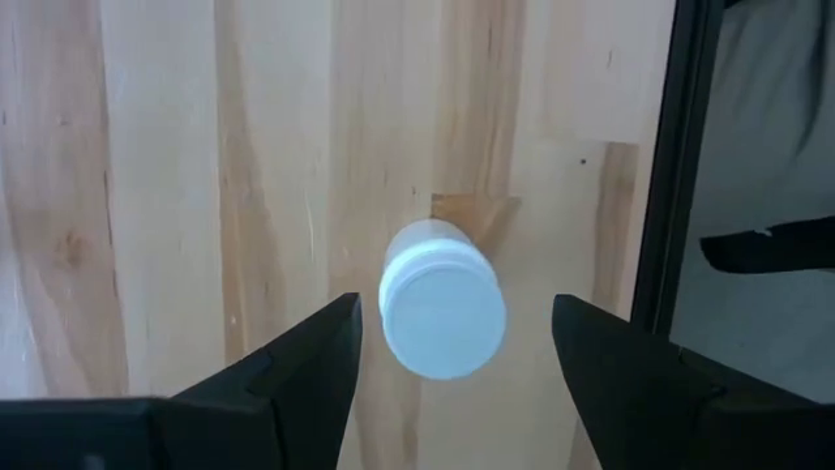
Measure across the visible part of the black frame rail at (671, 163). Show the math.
True size ≈ 2.0 cm
Edge pixels: (653, 161), (697, 168)
Size in the image = √((697 − 653)² + (168 − 161)²) = 45 px
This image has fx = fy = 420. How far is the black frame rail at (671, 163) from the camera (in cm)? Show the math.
Depth = focal length × true size ÷ size in the image = 420 × 2.0 ÷ 45 = 18.7 cm
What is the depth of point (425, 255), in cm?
12.4
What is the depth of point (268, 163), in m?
0.17
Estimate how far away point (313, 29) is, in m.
0.17
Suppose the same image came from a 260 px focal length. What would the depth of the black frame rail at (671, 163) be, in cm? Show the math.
Depth = focal length × true size ÷ size in the image = 260 × 2.0 ÷ 45 = 11.6 cm
